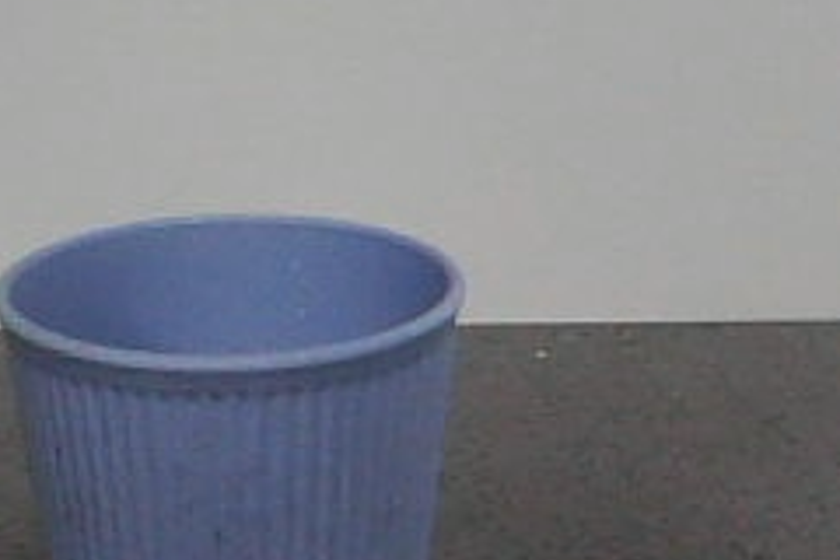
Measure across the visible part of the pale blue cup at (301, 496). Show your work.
Actual span ≈ 6.7 cm
Opposite edges: (50, 548), (441, 468)
Apparent span = √((441 − 50)² + (548 − 468)²) = 399 px
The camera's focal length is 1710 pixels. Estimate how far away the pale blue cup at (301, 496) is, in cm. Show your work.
Distance = focal length × actual span ÷ apparent span = 1710 × 6.7 ÷ 399 = 28.7 cm
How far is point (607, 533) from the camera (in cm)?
43.9
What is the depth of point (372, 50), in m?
0.568
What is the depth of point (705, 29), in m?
0.566
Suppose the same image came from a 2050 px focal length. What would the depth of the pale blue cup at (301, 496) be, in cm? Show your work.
Distance = focal length × actual span ÷ apparent span = 2050 × 6.7 ÷ 399 = 34.4 cm
